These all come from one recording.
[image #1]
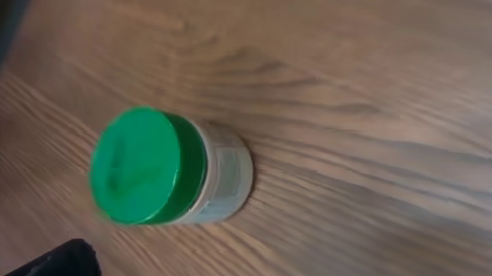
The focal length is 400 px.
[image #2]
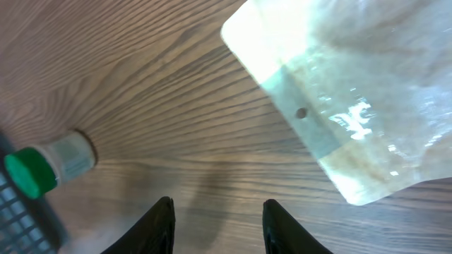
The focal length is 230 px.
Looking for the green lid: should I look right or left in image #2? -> left
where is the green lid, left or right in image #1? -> left
